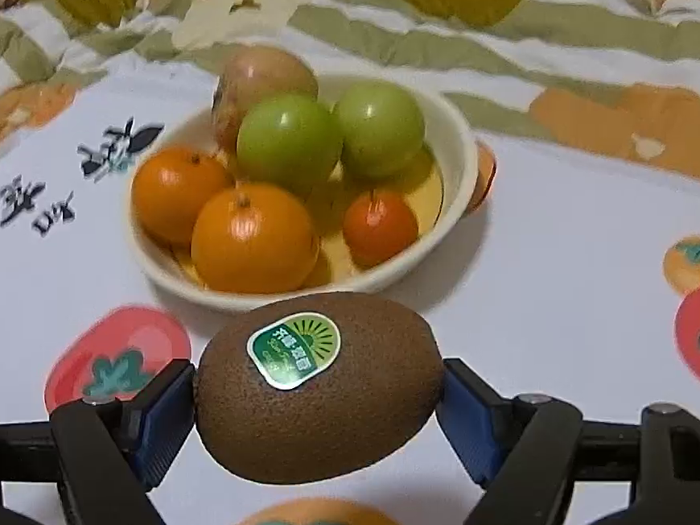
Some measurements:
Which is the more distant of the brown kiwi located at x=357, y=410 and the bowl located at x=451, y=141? Probably the bowl.
